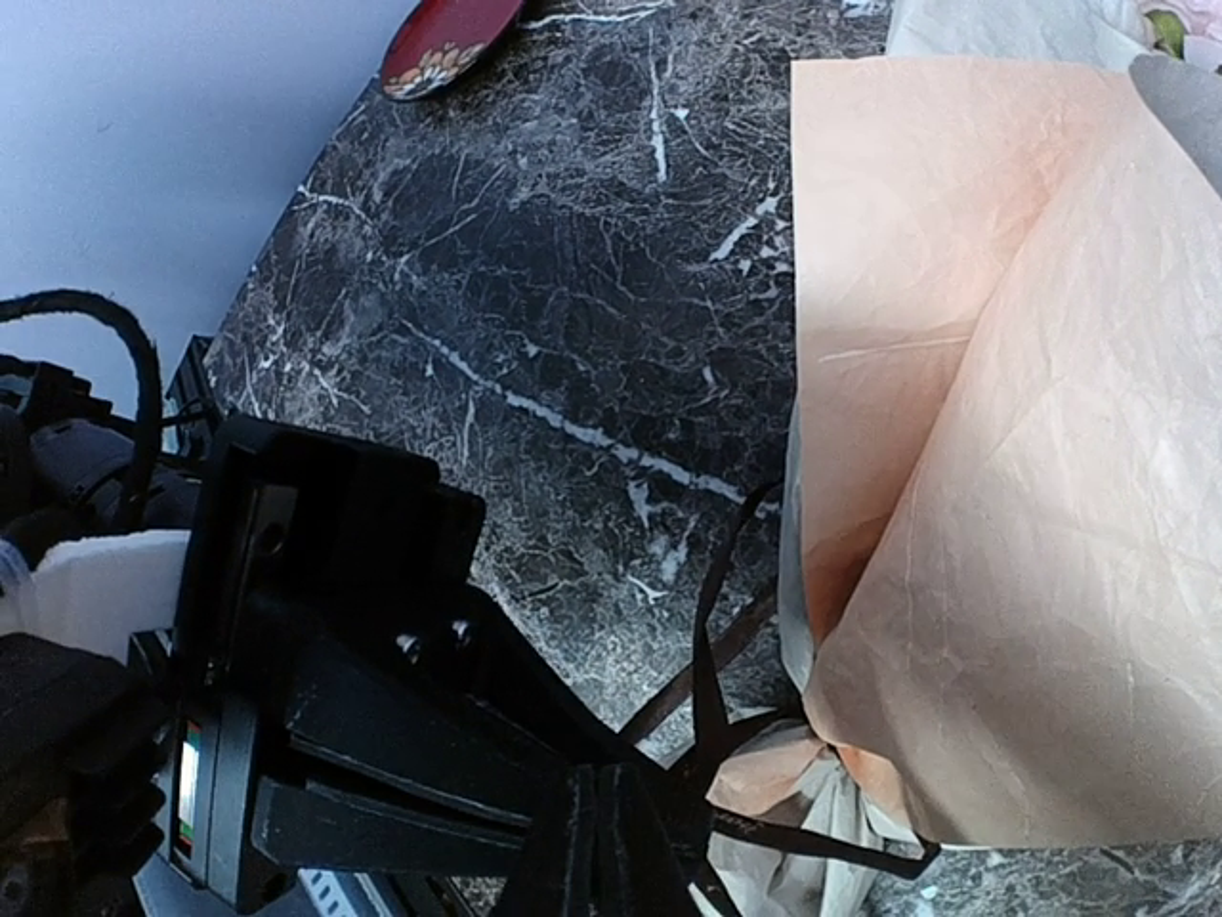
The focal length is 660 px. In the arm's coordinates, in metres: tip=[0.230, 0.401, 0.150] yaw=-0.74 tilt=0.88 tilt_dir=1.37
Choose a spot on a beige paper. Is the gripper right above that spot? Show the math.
Beige paper: at (1051, 421)
Going straight down, the gripper lands at: (789, 711)
Error right in the picture ≈ 0.072 m
Error up in the picture ≈ 0.051 m
Picture right, in the arm's axes = (cos(yaw), sin(yaw)) = (cos(-0.74), sin(-0.74)) = (0.738, -0.674)
Picture up, in the arm's axes = (-sin(yaw), cos(yaw)) = (0.674, 0.738)
Move = error right · picture right + error up · picture up = 0.072 · (0.738, -0.674) + 0.051 · (0.674, 0.738) = (0.088, -0.011) m
New position = tip + move = (0.230, 0.401) + (0.088, -0.011) = (0.318, 0.390) m
Length of the move = √(0.088² + (-0.011)²) = 0.089 m
Lined up (within 0.02 m)? 0.089 ≥ 0.02, so no
